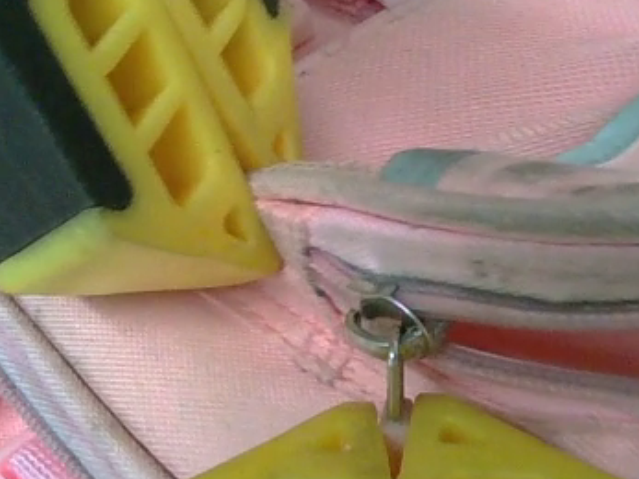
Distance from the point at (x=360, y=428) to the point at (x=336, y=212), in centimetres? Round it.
roughly 3 centimetres
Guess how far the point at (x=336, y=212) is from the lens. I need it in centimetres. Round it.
Estimated at 10 centimetres.
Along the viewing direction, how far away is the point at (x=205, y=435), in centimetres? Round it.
11 centimetres, roughly.
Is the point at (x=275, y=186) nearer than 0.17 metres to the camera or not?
yes
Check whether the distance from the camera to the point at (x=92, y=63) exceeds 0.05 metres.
yes
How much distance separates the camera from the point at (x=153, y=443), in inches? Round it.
Approximately 5 inches.
